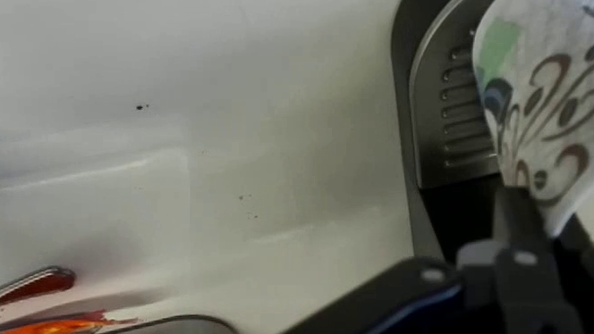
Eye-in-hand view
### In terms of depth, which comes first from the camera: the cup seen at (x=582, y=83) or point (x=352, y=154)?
the cup seen at (x=582, y=83)

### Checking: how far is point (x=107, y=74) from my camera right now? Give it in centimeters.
31 cm

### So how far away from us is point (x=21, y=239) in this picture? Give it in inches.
15 in

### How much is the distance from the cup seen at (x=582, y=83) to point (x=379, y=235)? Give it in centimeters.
27 cm

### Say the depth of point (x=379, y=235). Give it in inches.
16 in

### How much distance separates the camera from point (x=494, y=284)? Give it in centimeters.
12 cm

